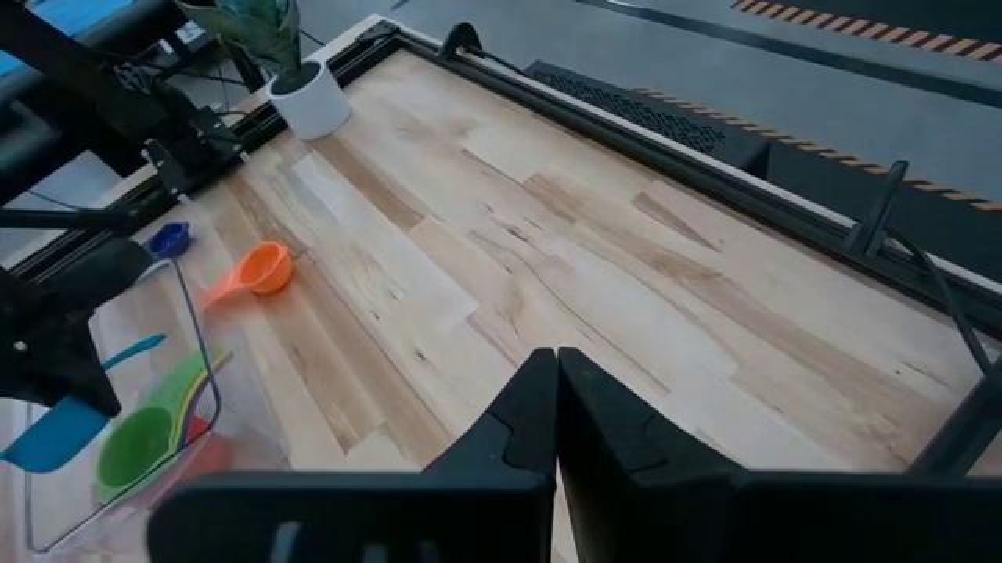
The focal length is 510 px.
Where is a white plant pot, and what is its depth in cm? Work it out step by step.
Pixel: (315, 108)
Opposite edges: (283, 117), (337, 84)
Apparent size = √((337 - 283)² + (117 - 84)²) = 63 px
Physical size ≈ 9.2 cm
Depth = focal length × physical size / apparent size = 510 × 9.2 / 63 = 74.5 cm
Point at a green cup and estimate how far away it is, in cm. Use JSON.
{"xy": [136, 446], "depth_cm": 41.0}
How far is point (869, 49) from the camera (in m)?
1.956
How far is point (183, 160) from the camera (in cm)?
75.5
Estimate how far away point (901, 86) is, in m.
1.806
